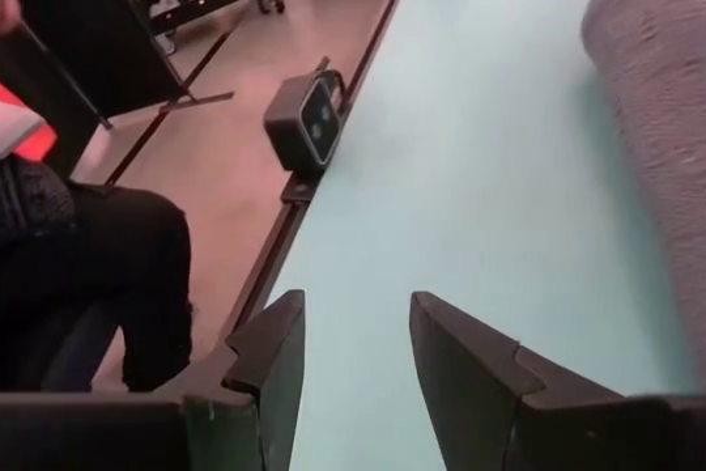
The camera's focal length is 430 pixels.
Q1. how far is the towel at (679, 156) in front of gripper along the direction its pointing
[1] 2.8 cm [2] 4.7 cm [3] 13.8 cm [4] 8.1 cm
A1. 4

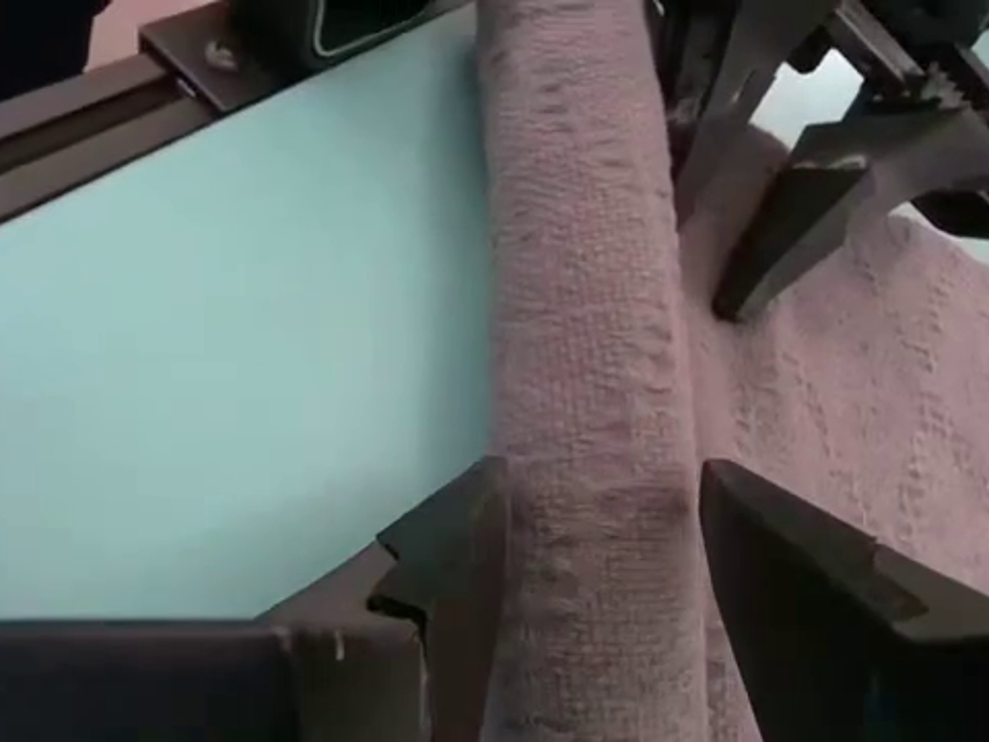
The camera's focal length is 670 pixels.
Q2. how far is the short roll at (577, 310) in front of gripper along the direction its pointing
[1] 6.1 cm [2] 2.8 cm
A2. 2

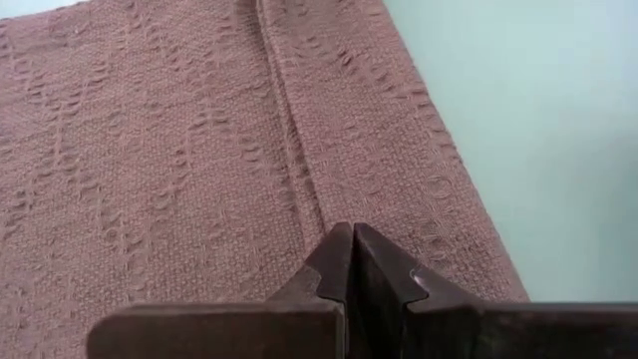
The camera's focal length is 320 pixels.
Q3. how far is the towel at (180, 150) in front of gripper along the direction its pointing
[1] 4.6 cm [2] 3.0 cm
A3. 1

